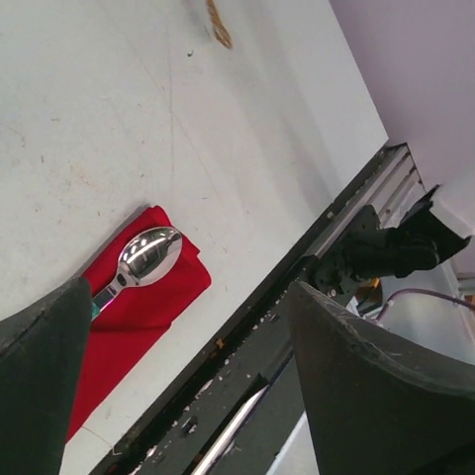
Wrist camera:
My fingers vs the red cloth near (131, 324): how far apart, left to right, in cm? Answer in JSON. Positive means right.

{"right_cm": -4.6}

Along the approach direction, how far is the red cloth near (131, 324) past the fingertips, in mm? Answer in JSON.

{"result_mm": 85}

